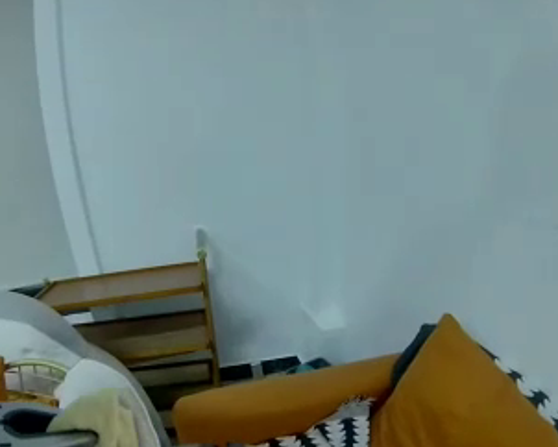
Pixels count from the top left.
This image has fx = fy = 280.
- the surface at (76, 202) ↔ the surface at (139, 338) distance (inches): 24.3
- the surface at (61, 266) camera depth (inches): 43.0
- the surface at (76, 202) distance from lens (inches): 37.9
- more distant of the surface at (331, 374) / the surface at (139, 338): surface at (139, 338)
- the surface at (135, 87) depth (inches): 39.0
